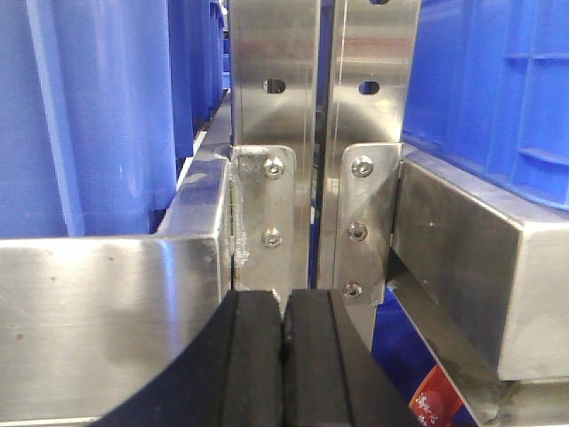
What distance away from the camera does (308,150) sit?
10.63 inches

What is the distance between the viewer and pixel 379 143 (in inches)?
11.13

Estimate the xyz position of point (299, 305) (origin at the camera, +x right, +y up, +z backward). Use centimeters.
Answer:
(0.5, -2.4, -9.9)

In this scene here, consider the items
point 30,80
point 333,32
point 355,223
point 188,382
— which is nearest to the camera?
point 188,382

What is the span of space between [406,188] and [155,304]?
0.19 meters

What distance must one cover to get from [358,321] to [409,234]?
91mm

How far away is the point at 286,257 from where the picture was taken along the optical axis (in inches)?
11.63

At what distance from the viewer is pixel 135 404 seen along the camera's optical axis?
6.6 centimetres

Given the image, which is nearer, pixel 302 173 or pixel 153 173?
pixel 153 173

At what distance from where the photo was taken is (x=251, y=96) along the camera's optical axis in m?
0.25

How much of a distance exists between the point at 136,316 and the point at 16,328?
0.135ft

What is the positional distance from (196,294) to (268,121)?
0.427 feet

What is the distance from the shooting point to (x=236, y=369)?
0.08 meters

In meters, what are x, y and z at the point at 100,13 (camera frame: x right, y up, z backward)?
(-0.061, 0.064, -0.153)

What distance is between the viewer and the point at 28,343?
158 millimetres

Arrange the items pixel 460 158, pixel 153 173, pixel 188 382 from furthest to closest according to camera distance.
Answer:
pixel 460 158 → pixel 153 173 → pixel 188 382

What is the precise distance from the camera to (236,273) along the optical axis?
294mm

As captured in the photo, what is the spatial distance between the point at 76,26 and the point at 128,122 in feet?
0.12

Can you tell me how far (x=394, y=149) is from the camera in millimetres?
286

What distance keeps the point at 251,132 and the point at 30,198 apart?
126 mm

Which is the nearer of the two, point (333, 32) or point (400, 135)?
point (333, 32)

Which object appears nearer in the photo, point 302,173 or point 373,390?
point 373,390

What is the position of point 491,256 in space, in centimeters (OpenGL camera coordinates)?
(9.6, -2.6, -19.7)
